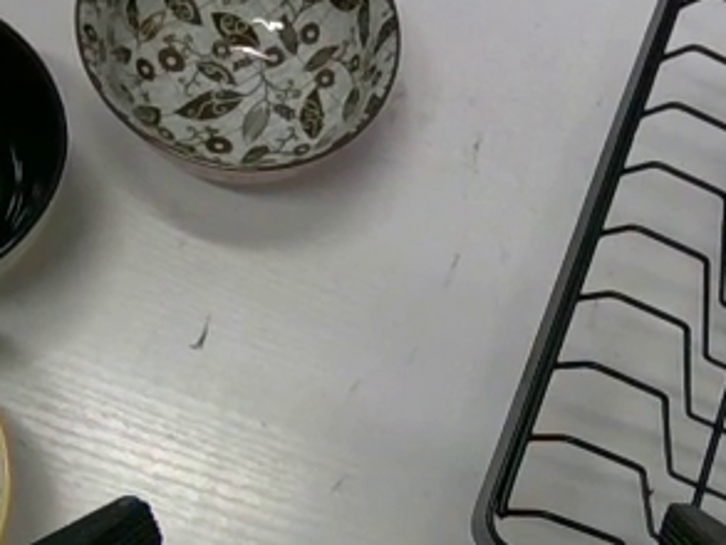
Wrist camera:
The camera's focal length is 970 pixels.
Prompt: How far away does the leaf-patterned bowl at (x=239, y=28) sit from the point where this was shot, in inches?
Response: 16.7 in

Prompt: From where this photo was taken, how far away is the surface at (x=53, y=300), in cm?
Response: 38.6 cm

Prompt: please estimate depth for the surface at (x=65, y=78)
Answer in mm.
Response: 420 mm

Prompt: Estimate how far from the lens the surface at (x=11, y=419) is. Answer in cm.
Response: 36.8 cm

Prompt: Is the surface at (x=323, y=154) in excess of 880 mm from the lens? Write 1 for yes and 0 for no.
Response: 0

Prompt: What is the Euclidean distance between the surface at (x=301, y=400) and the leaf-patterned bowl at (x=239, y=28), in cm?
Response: 15.8 cm

